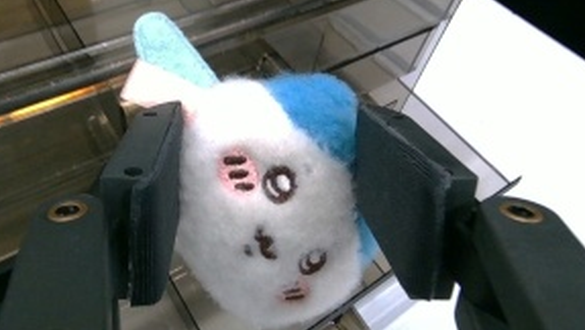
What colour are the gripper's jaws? Black or dark grey.
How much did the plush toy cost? I can't tell the toy's price from the photo.
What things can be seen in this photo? A fluffy plush toy is between two dark gripper jaws, with a clear, glass-like surface and a plain white area behind it.
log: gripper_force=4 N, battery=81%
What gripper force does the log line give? 4 N
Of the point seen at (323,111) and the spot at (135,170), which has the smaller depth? the spot at (135,170)
